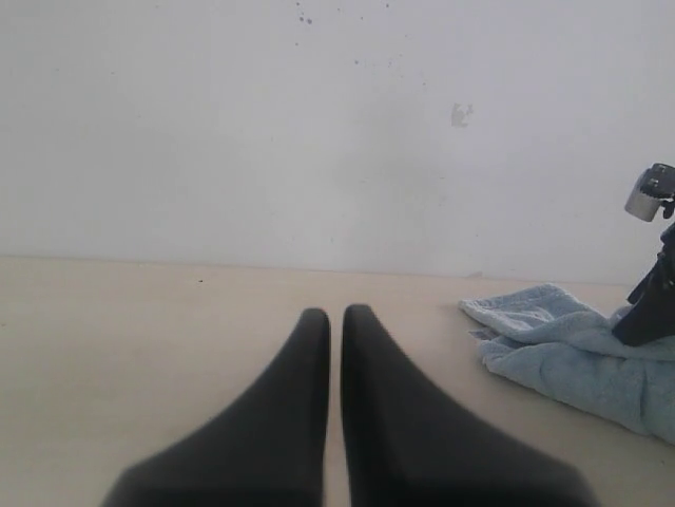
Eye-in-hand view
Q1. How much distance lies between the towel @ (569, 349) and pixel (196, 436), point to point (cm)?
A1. Approximately 46.8 cm.

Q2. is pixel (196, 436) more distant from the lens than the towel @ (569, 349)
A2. no

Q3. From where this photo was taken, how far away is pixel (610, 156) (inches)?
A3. Roughly 26.3 in from the viewpoint.

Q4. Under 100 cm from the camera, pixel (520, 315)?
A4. yes

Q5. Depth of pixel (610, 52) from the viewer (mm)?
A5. Looks like 616 mm.

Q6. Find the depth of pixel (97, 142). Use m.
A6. 0.604 m, roughly.

